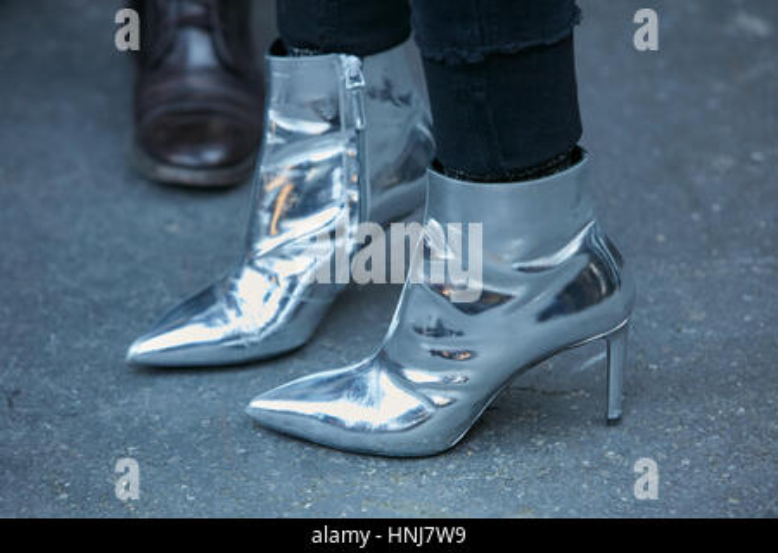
Depth to the pointed toe boot seen at 476,329, please.

I'd estimate 1.020 m.

Depth to the zipper pull, please.

I'd estimate 1.116 m.

Depth to the shoe sole seen at 191,173, please.

I'd estimate 1.423 m.

Depth to point 599,35, please.

I'd estimate 1.713 m.

